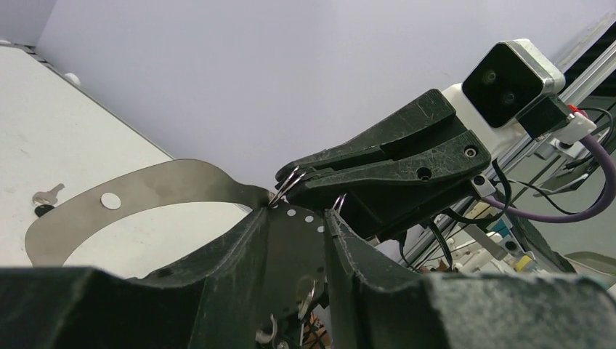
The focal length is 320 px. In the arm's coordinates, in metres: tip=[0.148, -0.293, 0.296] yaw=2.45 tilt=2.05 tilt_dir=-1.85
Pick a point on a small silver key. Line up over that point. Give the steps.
Small silver key: at (46, 198)
Where the gripper would land: (295, 214)
Error right in the picture ≈ -0.226 m
Error up in the picture ≈ 0.250 m
Picture right, in the arm's axes = (cos(yaw), sin(yaw)) = (cos(2.45), sin(2.45)) = (-0.770, 0.638)
Picture up, in the arm's axes = (-sin(yaw), cos(yaw)) = (-0.638, -0.770)
Move = error right × picture right + error up × picture up = -0.226 × (-0.770, 0.638) + 0.250 × (-0.638, -0.770) = (0.015, -0.337) m
New position = tip + move = (0.148, -0.293) + (0.015, -0.337) = (0.163, -0.630) m
Distance to move = √(0.015² + (-0.337)²) = 0.337 m
Lined up already (within 0.02 m)? 0.337 ≥ 0.02, so no
